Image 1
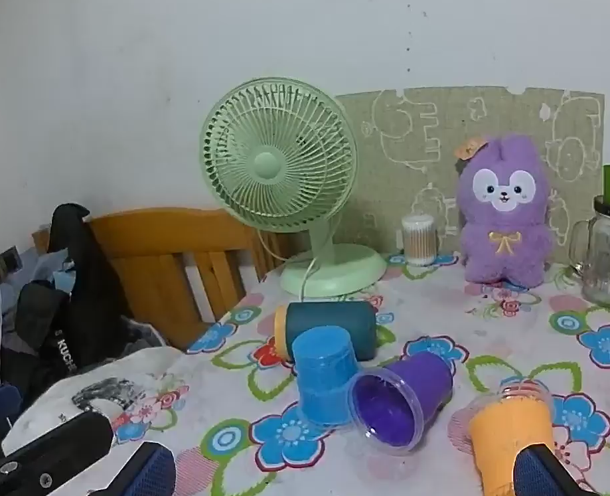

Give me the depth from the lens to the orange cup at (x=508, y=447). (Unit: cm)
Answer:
22.7 cm.
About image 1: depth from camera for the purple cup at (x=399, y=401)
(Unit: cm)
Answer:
32.1 cm.
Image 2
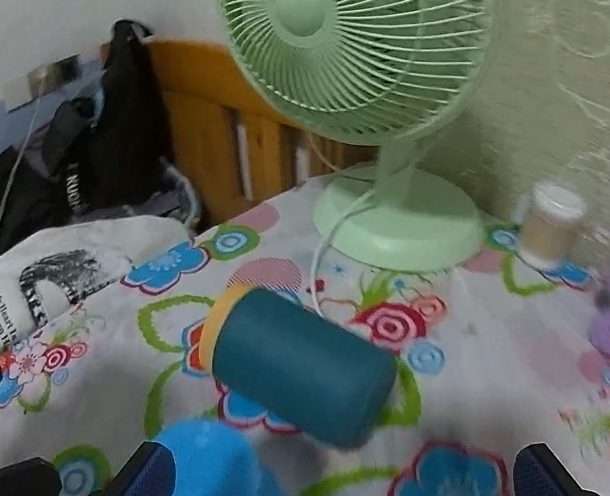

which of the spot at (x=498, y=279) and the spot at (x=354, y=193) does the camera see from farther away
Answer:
The spot at (x=354, y=193).
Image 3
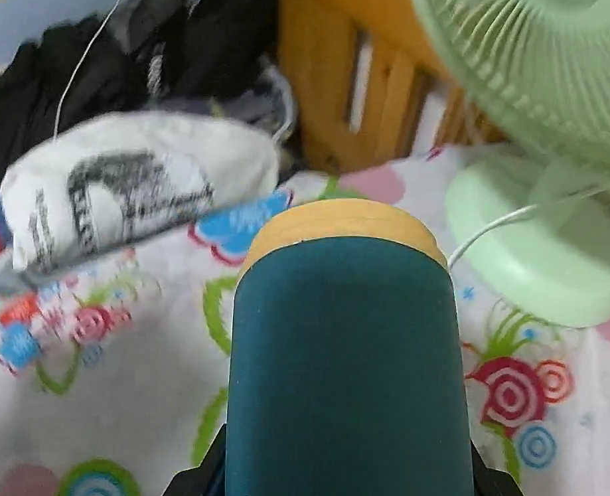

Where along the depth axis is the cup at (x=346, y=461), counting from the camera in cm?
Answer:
6.3 cm.
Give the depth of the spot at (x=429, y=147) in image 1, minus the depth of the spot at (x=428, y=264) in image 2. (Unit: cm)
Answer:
28.0 cm.
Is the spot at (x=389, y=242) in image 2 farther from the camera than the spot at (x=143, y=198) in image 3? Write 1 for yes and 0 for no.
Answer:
0
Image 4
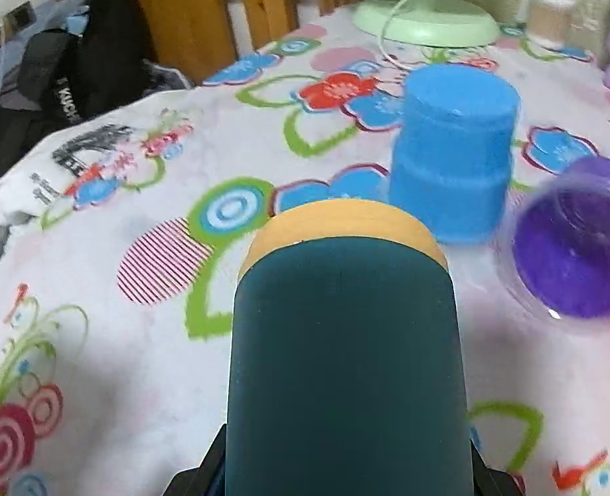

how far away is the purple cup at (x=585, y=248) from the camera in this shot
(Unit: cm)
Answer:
18.7 cm.
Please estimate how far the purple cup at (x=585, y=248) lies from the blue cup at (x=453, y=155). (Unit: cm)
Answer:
9.8 cm.
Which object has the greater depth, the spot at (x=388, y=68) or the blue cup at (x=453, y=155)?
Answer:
The spot at (x=388, y=68).
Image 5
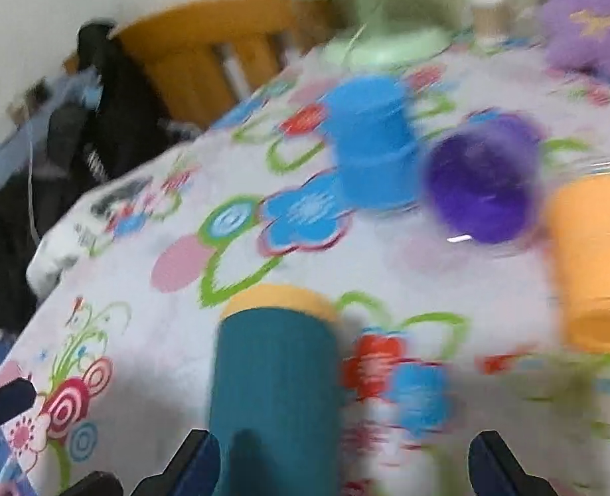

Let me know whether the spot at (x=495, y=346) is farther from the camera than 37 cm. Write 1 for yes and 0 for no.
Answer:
0
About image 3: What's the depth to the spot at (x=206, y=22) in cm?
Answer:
63.6 cm.
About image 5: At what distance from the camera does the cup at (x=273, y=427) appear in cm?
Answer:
13.4 cm.
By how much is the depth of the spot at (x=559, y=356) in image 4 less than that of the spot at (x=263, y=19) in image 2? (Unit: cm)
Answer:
9.0 cm.
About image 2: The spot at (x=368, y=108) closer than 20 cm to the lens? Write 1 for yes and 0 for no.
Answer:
0
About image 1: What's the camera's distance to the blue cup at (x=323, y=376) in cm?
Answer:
33.4 cm.
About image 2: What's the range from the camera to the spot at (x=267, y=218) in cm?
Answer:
41.8 cm.
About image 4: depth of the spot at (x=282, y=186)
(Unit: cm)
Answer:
25.3 cm.
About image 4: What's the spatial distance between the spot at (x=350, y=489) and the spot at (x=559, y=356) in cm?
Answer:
15.0 cm.
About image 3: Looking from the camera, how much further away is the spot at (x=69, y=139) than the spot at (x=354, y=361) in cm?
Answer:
44.7 cm.
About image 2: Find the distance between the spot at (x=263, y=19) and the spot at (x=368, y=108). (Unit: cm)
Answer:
9.6 cm.
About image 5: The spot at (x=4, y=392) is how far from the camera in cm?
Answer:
16.9 cm.
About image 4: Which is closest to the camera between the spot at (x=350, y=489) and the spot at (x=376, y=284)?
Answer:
The spot at (x=350, y=489).
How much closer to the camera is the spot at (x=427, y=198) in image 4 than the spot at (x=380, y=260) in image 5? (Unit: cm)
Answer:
6.1 cm.
